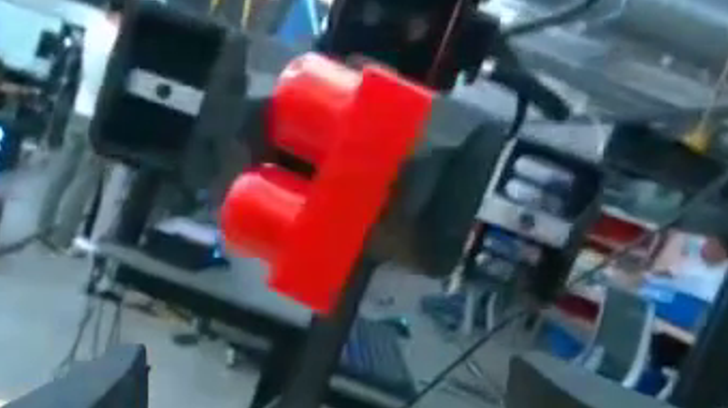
<question>wrist view, fingers at the red block seen at <329, 170>, up or down?</question>
<answer>up</answer>
<question>How deep is the red block seen at <329, 170> relative to the fingertips, in the gripper's pointing direction (cm)?</question>
<answer>7.8 cm</answer>
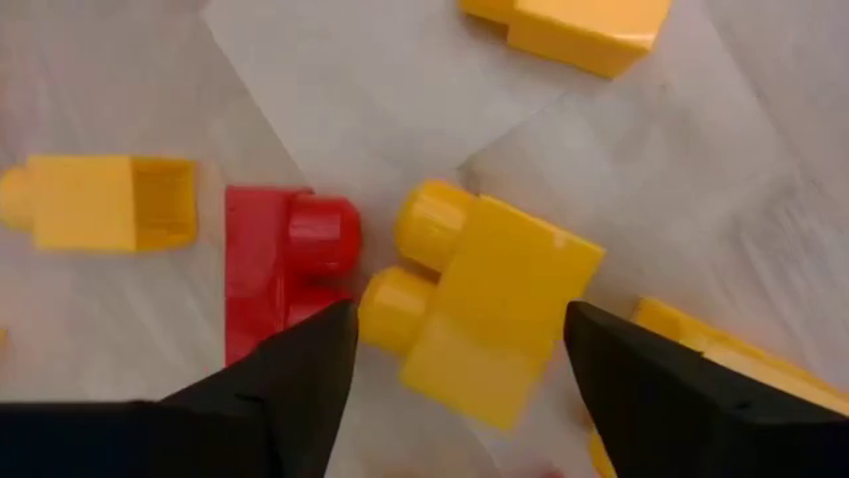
<question>How deep is the yellow block seen at <491, 312> relative to the fingertips, in the gripper's pointing direction (cm)?</question>
<answer>1.3 cm</answer>
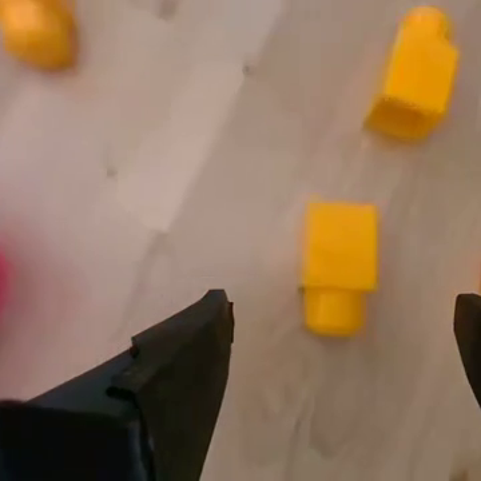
<question>How deep is the yellow block seen at <338, 265> relative to the fingertips, in the gripper's pointing direction (cm)?</question>
<answer>8.3 cm</answer>
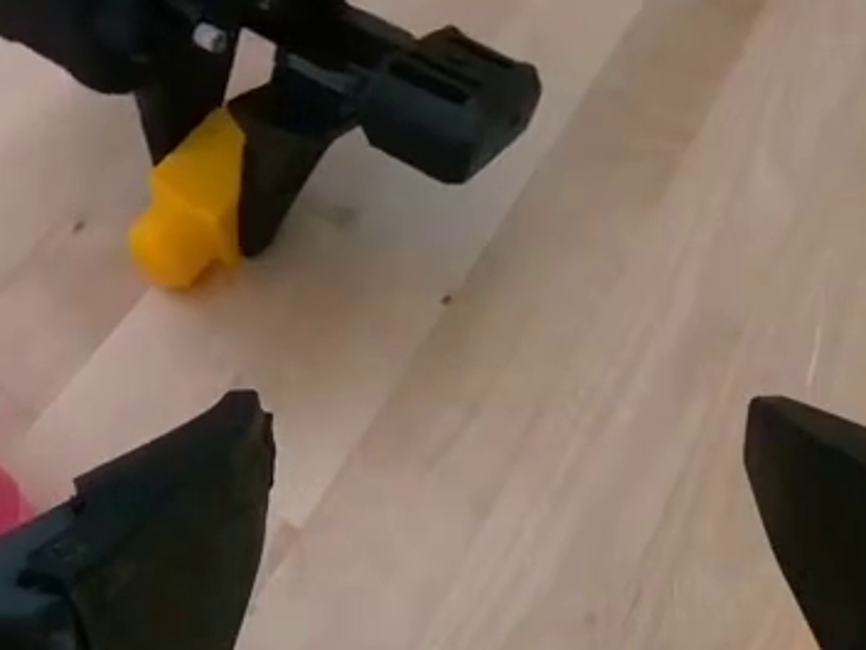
<question>How deep is the small yellow block seen at <185, 205> relative to the fingertips, in the gripper's pointing direction (cm)?</question>
<answer>16.4 cm</answer>
